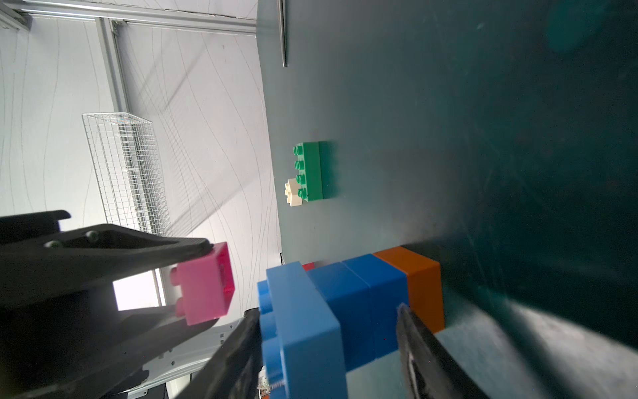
I need the approach-axis distance from the fingertips to the fork near (283, 35).
14 inches

In the gripper's frame of reference, is the fork near (283, 35) up or down from the jaws' axis, and how much?
6 inches up

How far to the left or right of where the gripper is pointing is the fork near (283, 35)?
3 inches to the left

Question for the scene: gripper goes 3 inches ahead in its facing direction — is the green brick near (310, 172) still beyond it?
yes

The green brick near (310, 172) - right of the hand or not?
no

